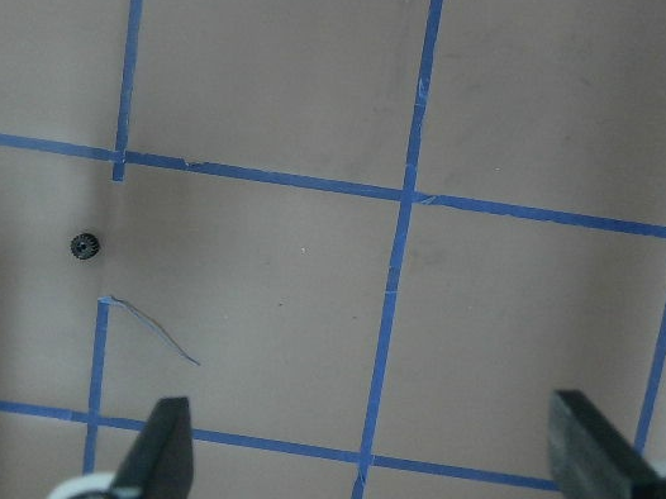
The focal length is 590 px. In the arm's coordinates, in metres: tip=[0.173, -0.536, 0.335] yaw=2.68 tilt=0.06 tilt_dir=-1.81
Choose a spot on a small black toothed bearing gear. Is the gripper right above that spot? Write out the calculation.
Small black toothed bearing gear: at (85, 246)
Where the gripper would land: (344, 241)
Error right in the image ≈ -0.221 m
Error up in the image ≈ 0.000 m
Image right, in the arm's axes = (cos(yaw), sin(yaw)) = (cos(2.68), sin(2.68)) = (-0.895, 0.445)
Image up, in the arm's axes = (-sin(yaw), cos(yaw)) = (-0.445, -0.895)
Move = error right × image right + error up × image up = -0.221 × (-0.895, 0.445) + 0.000 × (-0.445, -0.895) = (0.198, -0.098) m
New position = tip + move = (0.173, -0.536) + (0.198, -0.098) = (0.371, -0.634) m
Length of the move = √(0.198² + (-0.098)²) = 0.221 m
Lined up (within 0.02 m)? 0.221 ≥ 0.02, so no
